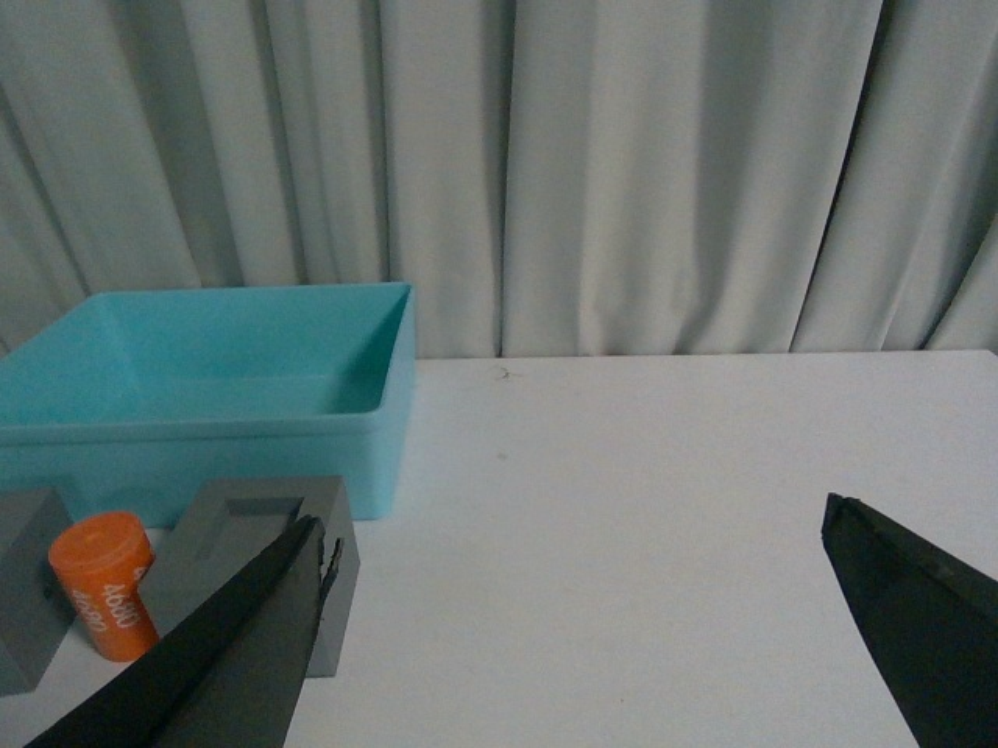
Where is the orange cylinder left-right relative to the gripper fingers, and how far? No need to be exact.
0.24 meters left
How far would the fingers have to move in a straight line to touch the rectangular-recess cube at (36, 611)? No need to be exact.
0.42 meters
Looking at this photo, what's the depth of the orange cylinder? No need to be exact.
0.35 meters
